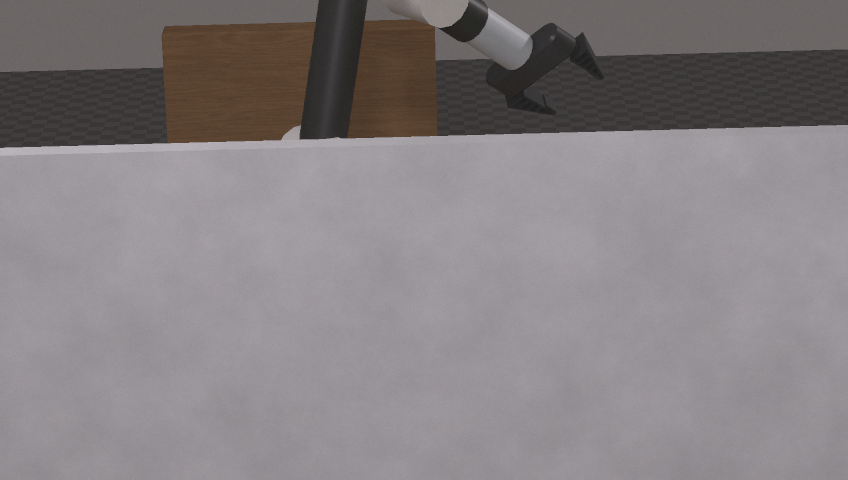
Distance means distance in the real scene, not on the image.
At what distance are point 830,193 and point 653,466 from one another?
254 mm

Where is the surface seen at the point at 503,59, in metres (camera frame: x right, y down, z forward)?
(0.083, -0.188, 2.745)

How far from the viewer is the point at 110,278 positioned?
77.96 inches

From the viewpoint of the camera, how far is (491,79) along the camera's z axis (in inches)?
109.67

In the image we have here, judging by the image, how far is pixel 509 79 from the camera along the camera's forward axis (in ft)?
9.12

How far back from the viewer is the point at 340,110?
2.62 metres

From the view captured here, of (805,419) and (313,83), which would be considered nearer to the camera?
(805,419)

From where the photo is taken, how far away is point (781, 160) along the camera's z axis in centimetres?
195.7

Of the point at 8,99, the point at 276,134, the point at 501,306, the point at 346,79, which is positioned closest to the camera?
the point at 501,306

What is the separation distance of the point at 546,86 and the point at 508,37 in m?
4.14

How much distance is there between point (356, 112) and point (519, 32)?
7.660 ft

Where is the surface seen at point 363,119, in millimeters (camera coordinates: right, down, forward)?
(-116, -232, 5074)

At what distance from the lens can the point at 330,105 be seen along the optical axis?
103.12 inches

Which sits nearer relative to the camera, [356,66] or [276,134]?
[356,66]

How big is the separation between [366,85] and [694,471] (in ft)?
10.06

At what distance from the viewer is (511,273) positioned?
1.98 metres

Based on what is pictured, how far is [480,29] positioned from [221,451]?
80.4 centimetres

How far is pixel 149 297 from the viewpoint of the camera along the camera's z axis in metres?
1.99

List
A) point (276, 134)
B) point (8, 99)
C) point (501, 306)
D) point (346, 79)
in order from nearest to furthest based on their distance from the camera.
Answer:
point (501, 306)
point (346, 79)
point (276, 134)
point (8, 99)

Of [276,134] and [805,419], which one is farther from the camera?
[276,134]

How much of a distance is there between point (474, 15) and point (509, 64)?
0.08 meters

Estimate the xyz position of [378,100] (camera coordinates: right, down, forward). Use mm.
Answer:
(-87, -268, 5062)

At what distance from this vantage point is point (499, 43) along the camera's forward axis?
2727mm
